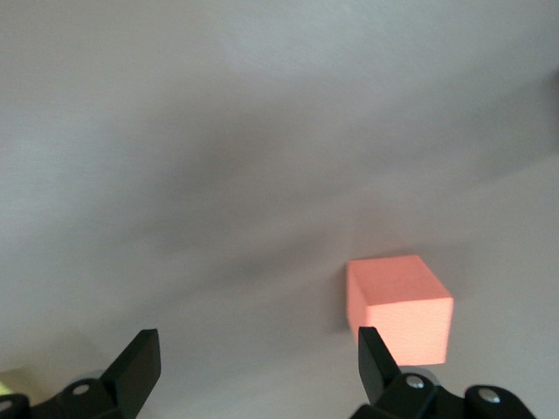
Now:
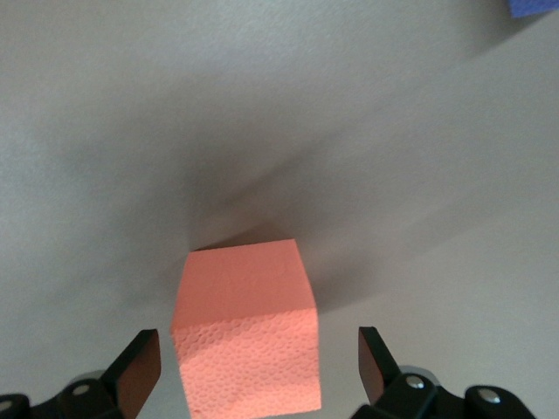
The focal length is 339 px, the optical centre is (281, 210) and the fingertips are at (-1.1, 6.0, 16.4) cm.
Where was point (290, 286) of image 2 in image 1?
[429, 284]
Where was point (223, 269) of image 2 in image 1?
[379, 272]
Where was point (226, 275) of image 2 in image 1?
[384, 276]
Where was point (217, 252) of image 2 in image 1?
[369, 262]
